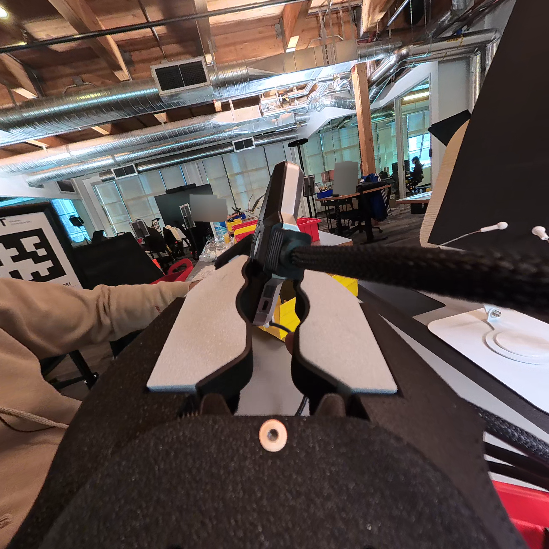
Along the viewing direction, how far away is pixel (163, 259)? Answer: Approx. 181.9 in.
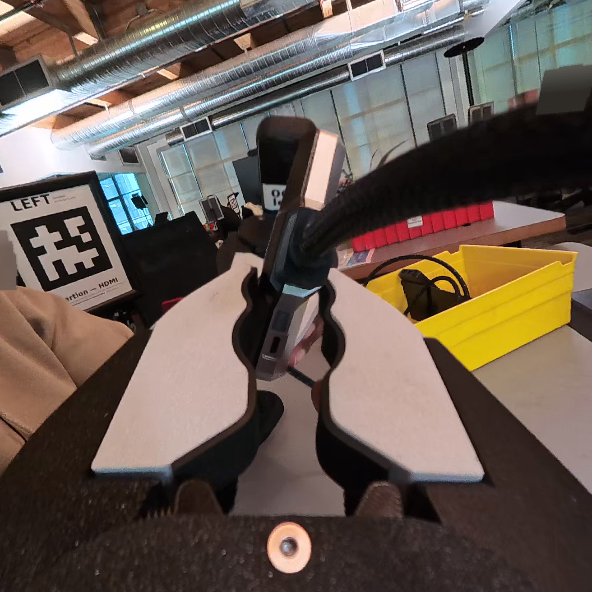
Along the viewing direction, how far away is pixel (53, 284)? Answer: Approx. 30.7 in.
